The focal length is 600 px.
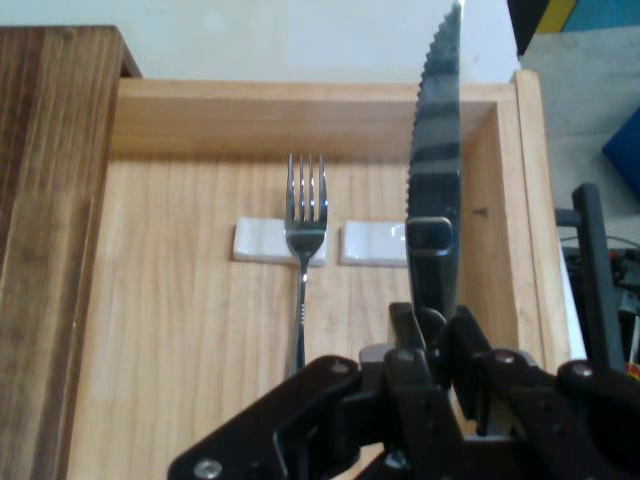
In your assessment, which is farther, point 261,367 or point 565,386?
point 261,367

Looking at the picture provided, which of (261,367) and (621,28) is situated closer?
(261,367)

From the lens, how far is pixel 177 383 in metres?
0.450

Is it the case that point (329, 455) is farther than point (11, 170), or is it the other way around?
point (11, 170)

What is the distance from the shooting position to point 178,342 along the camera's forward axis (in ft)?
1.507

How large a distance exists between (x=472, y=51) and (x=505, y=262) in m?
0.259

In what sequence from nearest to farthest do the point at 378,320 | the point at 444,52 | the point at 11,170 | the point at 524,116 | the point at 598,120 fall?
1. the point at 444,52
2. the point at 11,170
3. the point at 524,116
4. the point at 378,320
5. the point at 598,120

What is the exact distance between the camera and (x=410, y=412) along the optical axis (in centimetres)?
11.0

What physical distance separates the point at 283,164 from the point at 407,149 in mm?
104

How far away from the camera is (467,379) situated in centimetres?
14.9

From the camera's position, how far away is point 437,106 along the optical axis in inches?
6.66

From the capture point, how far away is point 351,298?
46.9cm

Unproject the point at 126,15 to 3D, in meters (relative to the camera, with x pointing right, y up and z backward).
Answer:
(-0.190, 0.219, -0.596)

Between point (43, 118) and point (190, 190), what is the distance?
128 millimetres

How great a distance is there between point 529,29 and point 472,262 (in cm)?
84.1

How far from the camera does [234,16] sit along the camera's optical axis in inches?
23.48

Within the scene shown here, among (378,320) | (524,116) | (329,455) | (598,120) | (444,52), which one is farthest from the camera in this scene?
(598,120)

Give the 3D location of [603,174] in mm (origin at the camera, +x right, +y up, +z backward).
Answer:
(514, 118, -1111)

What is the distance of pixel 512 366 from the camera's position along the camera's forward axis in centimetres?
13.6

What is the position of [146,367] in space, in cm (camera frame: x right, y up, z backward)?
(-13.0, -9.6, -45.4)

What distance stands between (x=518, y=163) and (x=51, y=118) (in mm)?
314

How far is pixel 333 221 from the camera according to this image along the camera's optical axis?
0.490m

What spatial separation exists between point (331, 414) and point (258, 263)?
1.162ft
